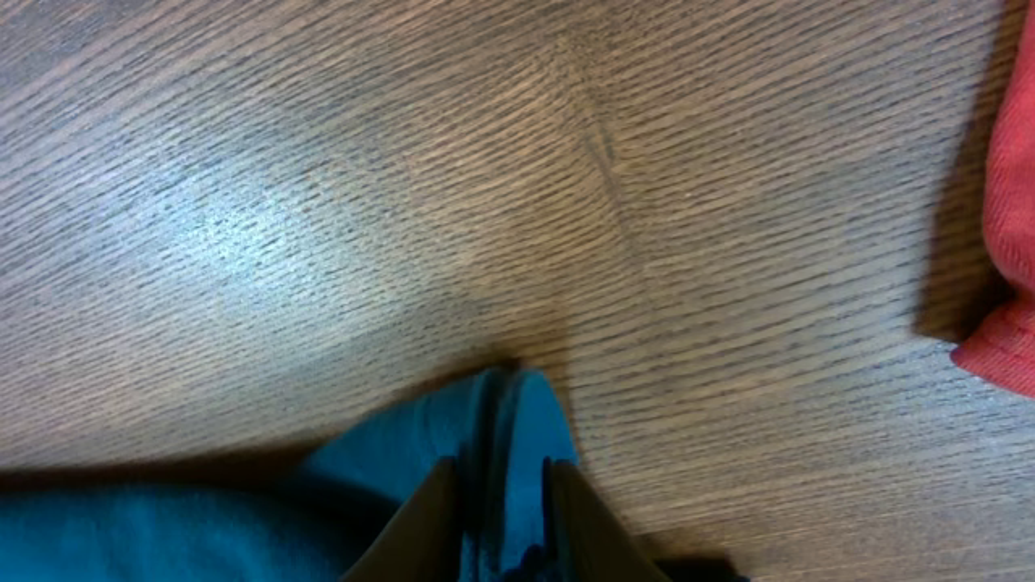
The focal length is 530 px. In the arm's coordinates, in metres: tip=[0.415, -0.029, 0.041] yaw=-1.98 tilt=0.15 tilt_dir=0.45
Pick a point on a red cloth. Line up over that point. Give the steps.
Red cloth: at (993, 354)
Where the gripper would land: (532, 368)
Offset right in the picture ≈ 0.101 m
Offset up in the picture ≈ 0.014 m
Picture right, in the arm's axes = (cos(yaw), sin(yaw)) = (cos(-1.98), sin(-1.98)) = (-0.398, -0.917)
Picture up, in the arm's axes = (-sin(yaw), cos(yaw)) = (0.917, -0.398)
Move = offset right * picture right + offset up * picture up = 0.101 * (-0.398, -0.917) + 0.014 * (0.917, -0.398) = (-0.027, -0.098) m
Target = tip + move = (0.415, -0.029) + (-0.027, -0.098) = (0.388, -0.127) m
Distance to move = sqrt((-0.027)^2 + (-0.098)^2) = 0.102 m
Lined up to begin with (within 0.02 m)? 0.102 >= 0.02, so no
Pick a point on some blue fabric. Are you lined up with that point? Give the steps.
Blue fabric: at (135, 532)
Where the gripper would land: (532, 368)
Offset right in the picture ≈ -0.135 m
Offset up in the picture ≈ -0.073 m
Picture right, in the arm's axes = (cos(yaw), sin(yaw)) = (cos(-1.98), sin(-1.98)) = (-0.398, -0.917)
Picture up, in the arm's axes = (-sin(yaw), cos(yaw)) = (0.917, -0.398)
Move = offset right * picture right + offset up * picture up = -0.135 * (-0.398, -0.917) + (-0.073) * (0.917, -0.398) = (-0.013, 0.153) m
Target = tip + move = (0.415, -0.029) + (-0.013, 0.153) = (0.402, 0.124) m
Distance to move = sqrt((-0.013)^2 + 0.153^2) = 0.154 m
Lined up (within 0.02 m)? 0.154 >= 0.02, so no
